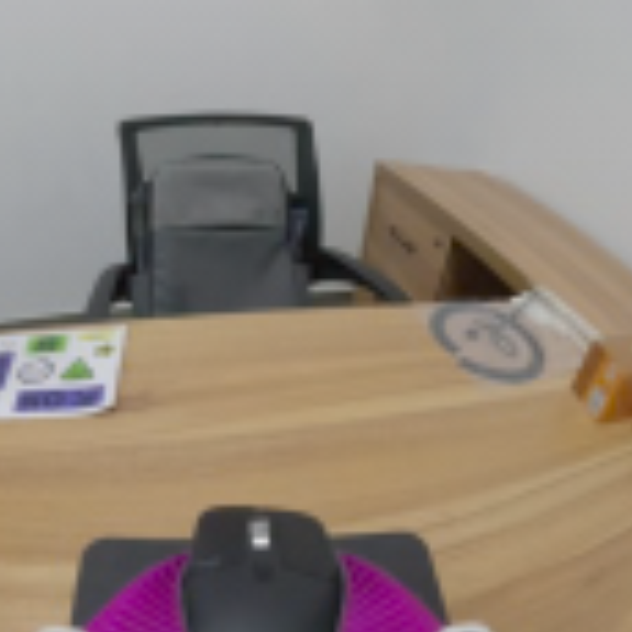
Pixel column 134, row 68 to pixel column 90, row 381, how far?
A) 0.870 metres B) 1.239 metres
B) 1.239 metres
depth of pixel column 90, row 381
A) 0.078 metres B) 0.138 metres C) 0.242 metres D) 0.426 metres
D) 0.426 metres
how far is it pixel column 101, row 41 to pixel column 398, row 129
A) 6.855 metres B) 1.961 metres C) 1.049 metres D) 3.666 metres
C) 1.049 metres
